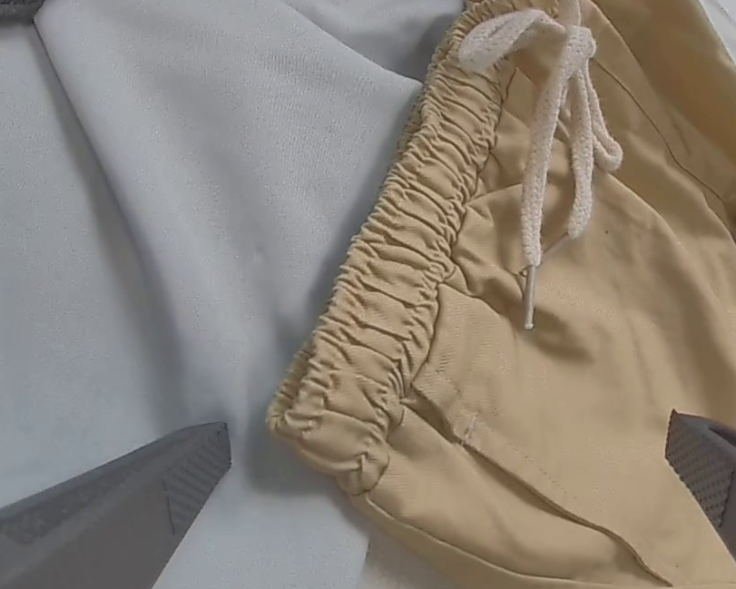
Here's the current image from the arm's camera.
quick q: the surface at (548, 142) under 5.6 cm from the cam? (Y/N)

N.

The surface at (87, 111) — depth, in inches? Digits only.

3

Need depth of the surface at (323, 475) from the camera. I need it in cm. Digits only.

12

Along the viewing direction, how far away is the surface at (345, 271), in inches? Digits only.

5

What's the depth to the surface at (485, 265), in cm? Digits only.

14

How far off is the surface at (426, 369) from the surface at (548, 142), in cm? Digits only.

8

